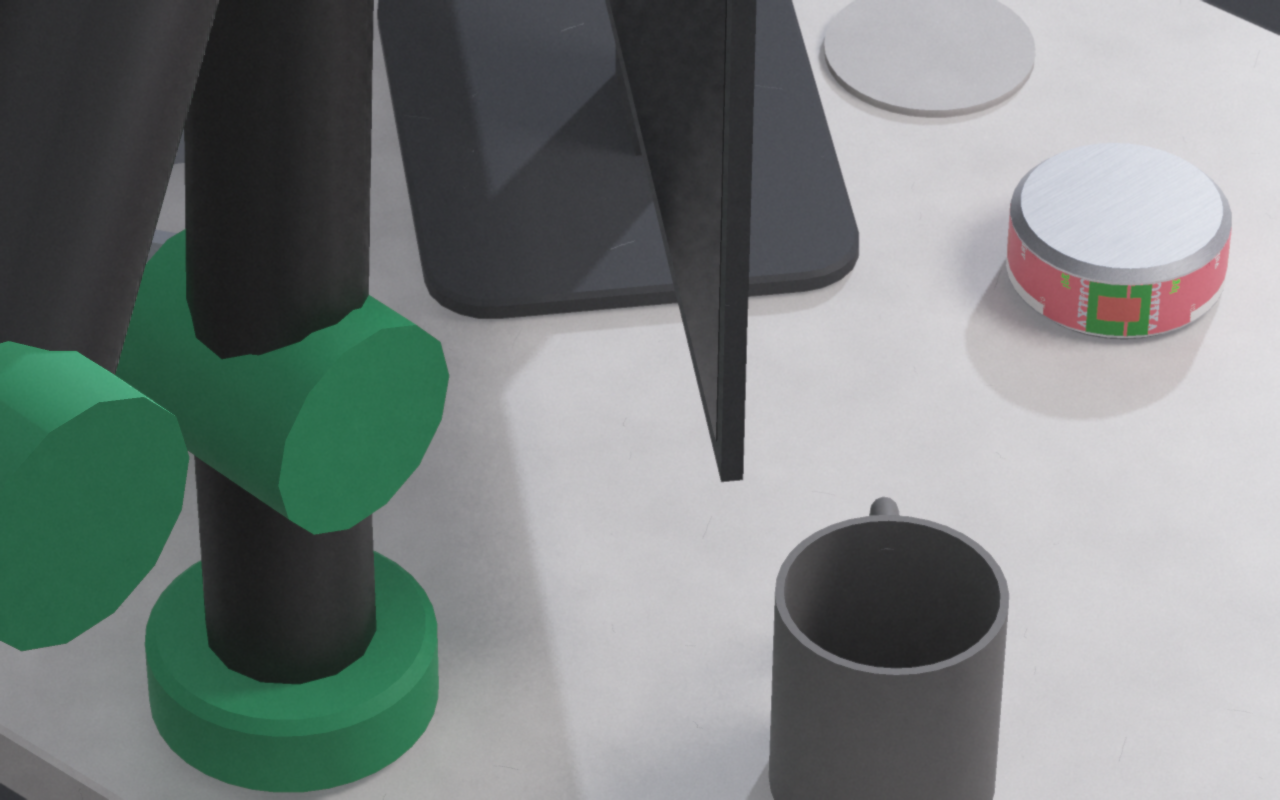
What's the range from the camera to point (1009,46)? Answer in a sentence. Measured from the camera, point (1009,46) is 2.04 metres away.
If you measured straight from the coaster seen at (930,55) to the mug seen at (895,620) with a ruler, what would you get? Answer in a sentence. Between the coaster seen at (930,55) and the mug seen at (895,620), the distance is 0.38 metres.
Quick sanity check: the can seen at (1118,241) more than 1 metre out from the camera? Yes.
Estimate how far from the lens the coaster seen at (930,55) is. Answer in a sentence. The distance between the lens and the coaster seen at (930,55) is 2.03 metres.
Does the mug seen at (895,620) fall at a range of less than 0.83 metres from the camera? No.
